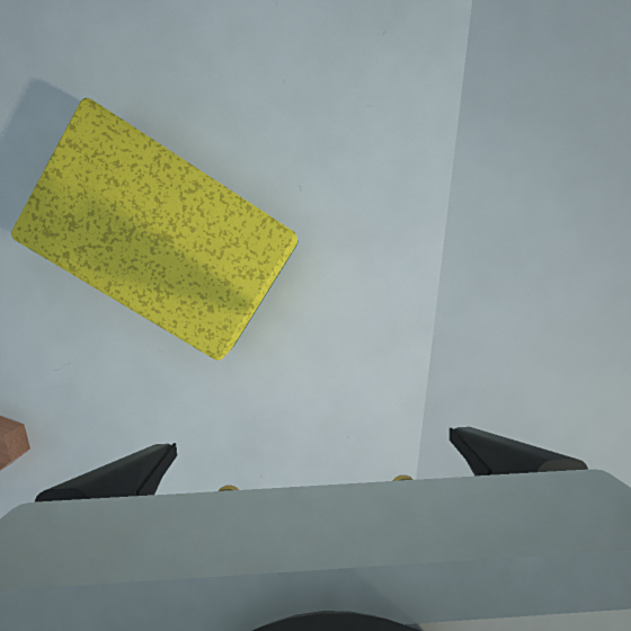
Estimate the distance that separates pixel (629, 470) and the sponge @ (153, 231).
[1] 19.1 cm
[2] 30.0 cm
2
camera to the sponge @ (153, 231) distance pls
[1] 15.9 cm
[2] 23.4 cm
1
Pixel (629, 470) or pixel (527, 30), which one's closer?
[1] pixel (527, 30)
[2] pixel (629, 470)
1
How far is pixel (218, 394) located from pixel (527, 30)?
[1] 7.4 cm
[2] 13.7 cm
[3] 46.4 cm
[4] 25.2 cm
4
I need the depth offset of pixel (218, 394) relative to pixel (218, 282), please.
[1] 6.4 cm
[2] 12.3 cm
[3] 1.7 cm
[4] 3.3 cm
4
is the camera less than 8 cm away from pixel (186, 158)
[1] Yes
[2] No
2
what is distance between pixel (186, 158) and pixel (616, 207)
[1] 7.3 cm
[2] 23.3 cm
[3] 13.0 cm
2
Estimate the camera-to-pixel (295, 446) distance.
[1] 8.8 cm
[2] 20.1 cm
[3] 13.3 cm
2
